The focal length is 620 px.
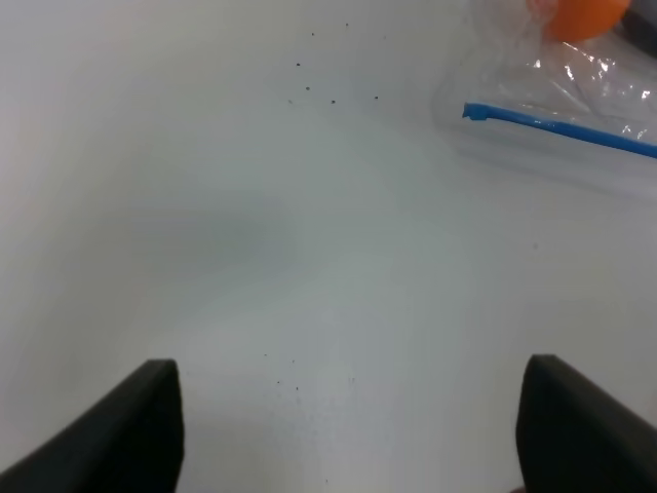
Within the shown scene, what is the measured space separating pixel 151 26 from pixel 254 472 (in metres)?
0.381

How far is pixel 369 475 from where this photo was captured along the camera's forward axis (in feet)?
1.149

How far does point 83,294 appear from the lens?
0.404m

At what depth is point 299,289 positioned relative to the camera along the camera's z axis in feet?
1.342

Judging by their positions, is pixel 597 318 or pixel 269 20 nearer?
pixel 597 318

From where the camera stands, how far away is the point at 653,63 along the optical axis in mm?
525

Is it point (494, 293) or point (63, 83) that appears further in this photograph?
point (63, 83)

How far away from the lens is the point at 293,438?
360 millimetres

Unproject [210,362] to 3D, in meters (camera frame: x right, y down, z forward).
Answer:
(-0.071, 0.073, 0.382)

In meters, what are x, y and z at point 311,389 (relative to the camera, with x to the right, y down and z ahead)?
(-0.009, 0.088, 0.375)

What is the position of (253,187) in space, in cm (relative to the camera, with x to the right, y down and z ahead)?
(-5.4, -4.0, 45.1)

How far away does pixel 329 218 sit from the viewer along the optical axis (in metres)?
0.439

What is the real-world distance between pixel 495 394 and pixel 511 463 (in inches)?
1.55

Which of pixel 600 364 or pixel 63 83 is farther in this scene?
pixel 63 83

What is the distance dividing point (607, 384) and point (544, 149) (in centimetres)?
18.3

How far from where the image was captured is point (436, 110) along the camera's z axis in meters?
0.494

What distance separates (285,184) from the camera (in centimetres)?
45.3

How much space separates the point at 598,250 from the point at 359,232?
0.163 meters

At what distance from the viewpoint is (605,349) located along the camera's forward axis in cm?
39.2

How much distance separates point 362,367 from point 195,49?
1.005 feet

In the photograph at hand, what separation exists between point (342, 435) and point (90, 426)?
0.286m
